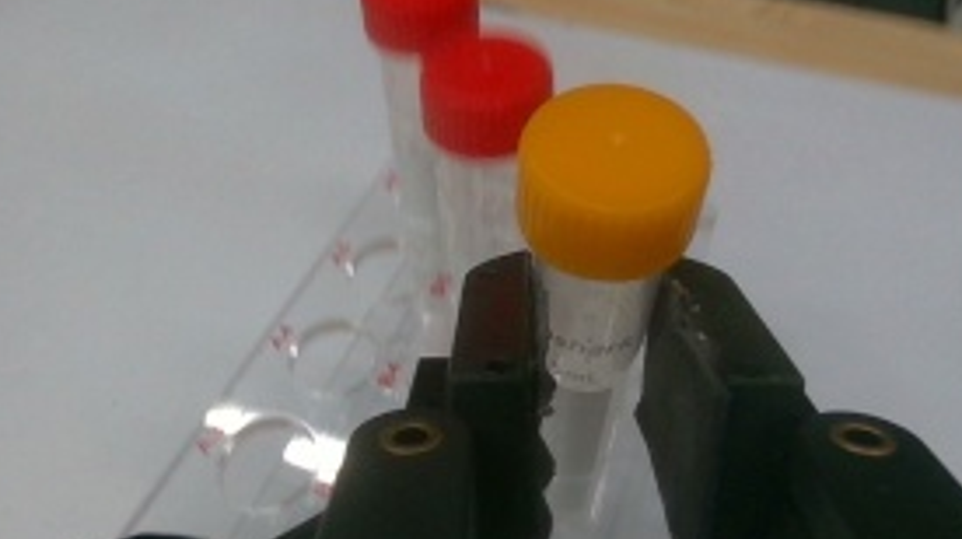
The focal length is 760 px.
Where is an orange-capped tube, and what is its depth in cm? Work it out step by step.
Position in the image: (613, 148)
Edge pixels: (526, 238), (690, 238)
Apparent size = 690 − 526 = 164 px
Actual size ≈ 1.5 cm
Depth = focal length × actual size / apparent size = 760 × 1.5 / 164 = 7.0 cm
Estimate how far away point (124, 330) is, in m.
0.24
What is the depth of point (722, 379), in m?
0.07
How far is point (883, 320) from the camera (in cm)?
24.5
